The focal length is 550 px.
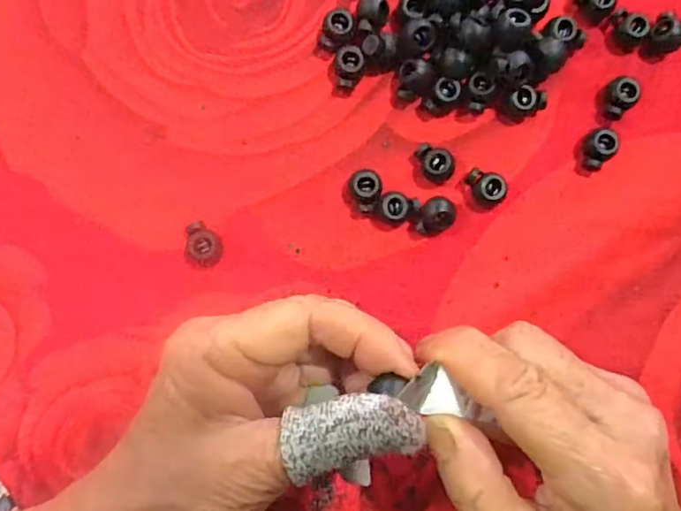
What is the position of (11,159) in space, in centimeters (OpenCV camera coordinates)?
(-14.4, -4.2, 24.7)

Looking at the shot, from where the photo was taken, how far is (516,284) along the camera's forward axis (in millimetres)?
252

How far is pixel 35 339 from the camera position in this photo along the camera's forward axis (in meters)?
0.248

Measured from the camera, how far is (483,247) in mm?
253

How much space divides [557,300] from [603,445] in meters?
0.104

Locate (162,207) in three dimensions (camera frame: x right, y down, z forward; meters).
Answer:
(-0.080, -0.022, 0.251)

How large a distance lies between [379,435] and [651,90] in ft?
0.692

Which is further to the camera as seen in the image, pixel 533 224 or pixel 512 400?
pixel 533 224

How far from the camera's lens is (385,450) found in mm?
174

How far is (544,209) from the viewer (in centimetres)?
25.4

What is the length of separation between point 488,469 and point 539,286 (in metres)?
0.105

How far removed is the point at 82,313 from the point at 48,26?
12.8 centimetres

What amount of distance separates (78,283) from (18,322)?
0.030 metres

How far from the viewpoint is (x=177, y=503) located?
6.89 inches

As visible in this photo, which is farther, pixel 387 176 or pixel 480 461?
pixel 387 176

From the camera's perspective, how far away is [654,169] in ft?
0.845

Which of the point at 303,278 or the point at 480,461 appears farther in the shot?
the point at 303,278

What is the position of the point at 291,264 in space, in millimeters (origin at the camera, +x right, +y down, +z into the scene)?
(-23, 4, 255)

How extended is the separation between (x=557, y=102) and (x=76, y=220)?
0.228 metres

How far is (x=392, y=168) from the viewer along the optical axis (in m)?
0.258

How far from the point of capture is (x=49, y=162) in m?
0.249
